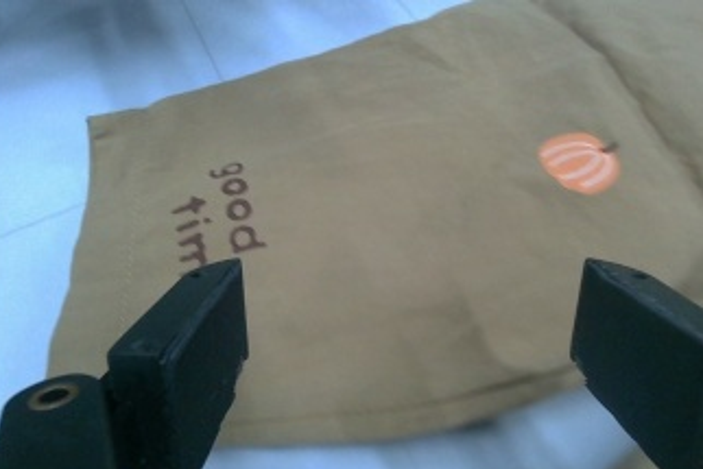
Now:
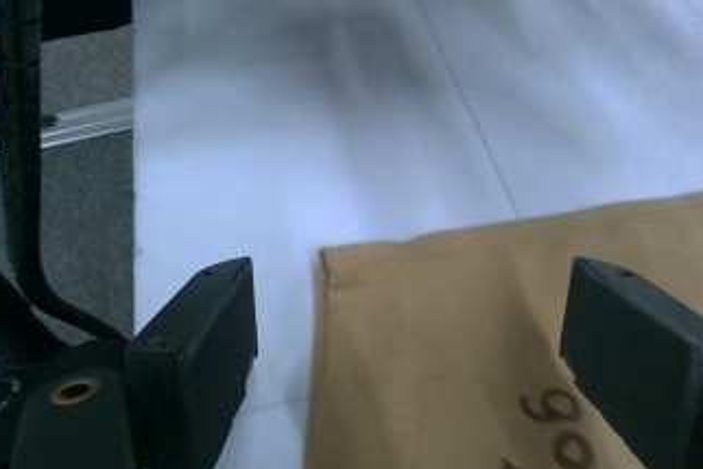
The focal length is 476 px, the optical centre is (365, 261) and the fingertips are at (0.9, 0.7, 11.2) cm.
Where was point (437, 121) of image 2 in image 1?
[171, 43]
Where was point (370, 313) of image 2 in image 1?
[121, 150]
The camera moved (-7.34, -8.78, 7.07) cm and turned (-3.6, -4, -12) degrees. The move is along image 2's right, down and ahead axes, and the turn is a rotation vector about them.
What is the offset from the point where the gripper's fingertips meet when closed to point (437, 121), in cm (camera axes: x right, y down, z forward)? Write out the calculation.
In image 1: (171, 43)
Lens distortion: small
Corrected for the turn = (171, 43) rotated by (3.6, 4, 12) degrees = (255, -22)
Disparity in x = 255 − 437 = -182 px
Pixels from centre = 255 − 365 = -110 px
Depth = (focal length × move right − pixels from centre × move ahead) ÷ disparity = (476 × (-7.34) − (-110) × 7.07) ÷ (-182) = (-3493.84 − (-777.7)) ÷ (-182) = -2716.14 ÷ (-182) = 14.9 cm
Right of the camera = (x − centre x) × depth ÷ focal length = (437 − 365) × 14.9 ÷ 476 = 2.3 cm
Down from the camera = (y − centre y) × depth ÷ focal length = (121 − 261) × 14.9 ÷ 476 = -4.4 cm
From the fingertips = (right, down, depth) − fingertips = (2.3, -4.4, 14.9) − (0.9, 0.7, 11.2) = (1.4, -5.1, 3.7) cm
Would the fingertips close on that exact spot? no
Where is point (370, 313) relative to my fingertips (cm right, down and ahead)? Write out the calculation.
In image 1: (121, 150)
Lens distortion: small
Corrected for the turn = (121, 150) rotated by (3.6, 4, 12) degrees = (188, 77)
Disparity in y = 77 − 313 = -236 px
Pixels from centre = 77 − 261 = -184 px
Depth = (focal length × move down − pixels from centre × move ahead) ÷ disparity = (476 × (-8.78) − (-184) × 7.07) ÷ (-236) = (-4179.28 − (-1300.88)) ÷ (-236) = -2878.4 ÷ (-236) = 12.2 cm
Right of the camera = (x − centre x) × depth ÷ focal length = (370 − 365) × 12.2 ÷ 476 = 0.1 cm
Down from the camera = (y − centre y) × depth ÷ focal length = (313 − 261) × 12.2 ÷ 476 = 1.3 cm
From the fingertips = (right, down, depth) − fingertips = (0.1, 1.3, 12.2) − (0.9, 0.7, 11.2) = (-0.8, 0.6, 1.0) cm
Would the fingertips close on that exact spot? maybe
